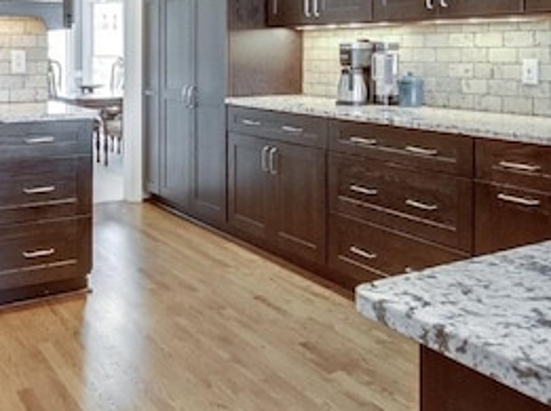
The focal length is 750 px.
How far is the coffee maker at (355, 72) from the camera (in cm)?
411.7
